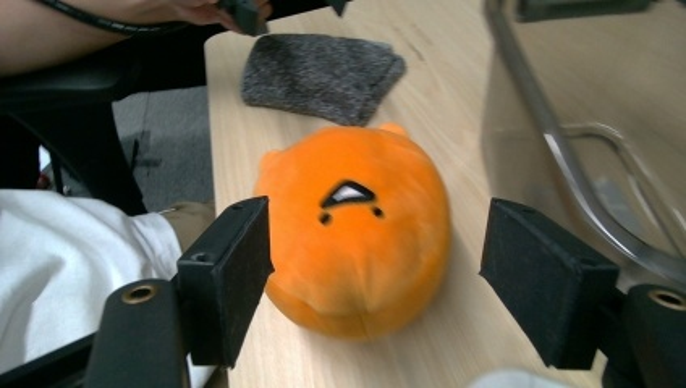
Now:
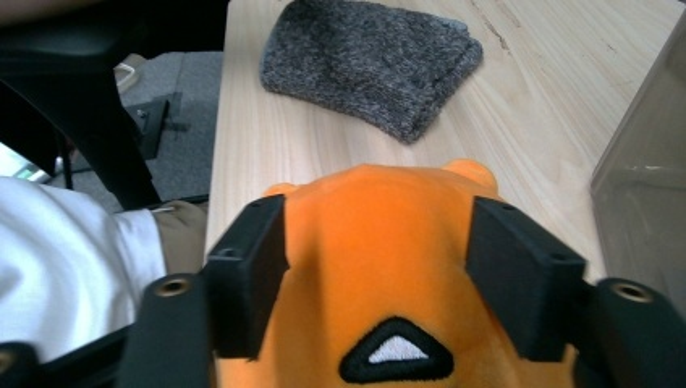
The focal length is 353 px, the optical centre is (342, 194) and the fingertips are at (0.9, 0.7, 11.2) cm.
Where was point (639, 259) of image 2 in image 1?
[510, 183]
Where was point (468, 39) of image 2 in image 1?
[393, 55]
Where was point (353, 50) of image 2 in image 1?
[310, 68]
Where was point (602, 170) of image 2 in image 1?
[484, 130]
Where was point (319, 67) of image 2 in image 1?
[286, 82]
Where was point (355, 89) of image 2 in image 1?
[314, 96]
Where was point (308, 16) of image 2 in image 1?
[274, 47]
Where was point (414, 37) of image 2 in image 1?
[354, 56]
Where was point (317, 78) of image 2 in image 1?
[286, 91]
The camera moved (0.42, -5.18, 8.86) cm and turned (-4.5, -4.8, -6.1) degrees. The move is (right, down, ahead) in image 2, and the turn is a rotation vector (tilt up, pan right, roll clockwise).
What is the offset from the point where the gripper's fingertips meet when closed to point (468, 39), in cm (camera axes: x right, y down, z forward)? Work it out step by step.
Same point in image 1: (393, 55)
Lens distortion: small
With the camera's turn undone = (393, 55) rotated by (4.5, 4.8, 6.1) degrees = (443, 27)
Disparity in x = 443 - 468 = -25 px
Pixels from centre = 443 - 342 = 101 px
Depth = (focal length * move right - pixels from centre * move ahead) / disparity = (353 * 0.42 - 101 * 8.86) / (-25) = (148.26 - 894.86) / (-25) = -746.6 / (-25) = 29.9 cm
Right of the camera = (x - centre x) * depth / focal length = (468 - 342) * 29.9 / 353 = 10.7 cm
Down from the camera = (y - centre y) * depth / focal length = (39 - 194) * 29.9 / 353 = -13.1 cm
Offset = (right, down, depth) - fingertips = (10.7, -13.1, 29.9) - (0.9, 0.7, 11.2) = (9.8, -13.8, 18.7) cm
Between the fingers? no
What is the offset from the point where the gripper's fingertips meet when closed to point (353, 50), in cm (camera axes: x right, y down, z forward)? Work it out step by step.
Same point in image 1: (310, 68)
Lens distortion: small
With the camera's turn undone = (310, 68) rotated by (4.5, 4.8, 6.1) degrees = (355, 35)
Disparity in y = 35 - 50 = -15 px
Pixels from centre = 35 - 194 = -159 px
Depth = (focal length * move down - pixels from centre * move ahead) / disparity = (353 * (-5.18) - (-159) * 8.86) / (-15) = (-1828.54 - (-1408.74)) / (-15) = -419.8 / (-15) = 28.0 cm
Right of the camera = (x - centre x) * depth / focal length = (353 - 342) * 28.0 / 353 = 0.9 cm
Down from the camera = (y - centre y) * depth / focal length = (50 - 194) * 28.0 / 353 = -11.4 cm
Offset = (right, down, depth) - fingertips = (0.9, -11.4, 28.0) - (0.9, 0.7, 11.2) = (0.0, -12.1, 16.8) cm
Between the fingers? no
